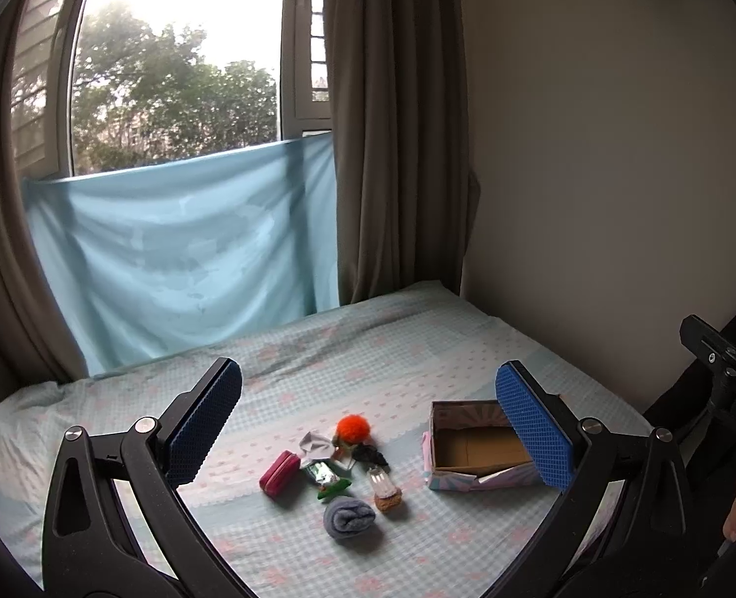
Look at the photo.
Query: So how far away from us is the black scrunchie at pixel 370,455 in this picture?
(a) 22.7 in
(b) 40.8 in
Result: a
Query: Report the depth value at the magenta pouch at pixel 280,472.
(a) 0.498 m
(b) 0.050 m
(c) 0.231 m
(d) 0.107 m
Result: a
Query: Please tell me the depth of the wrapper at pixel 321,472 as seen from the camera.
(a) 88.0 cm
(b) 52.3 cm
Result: b
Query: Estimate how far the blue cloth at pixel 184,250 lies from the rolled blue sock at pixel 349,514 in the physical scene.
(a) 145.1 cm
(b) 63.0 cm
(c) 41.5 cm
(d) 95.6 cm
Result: d
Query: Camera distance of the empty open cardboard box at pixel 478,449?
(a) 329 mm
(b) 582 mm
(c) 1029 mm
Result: b
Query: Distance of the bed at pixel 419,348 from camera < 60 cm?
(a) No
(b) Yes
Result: a
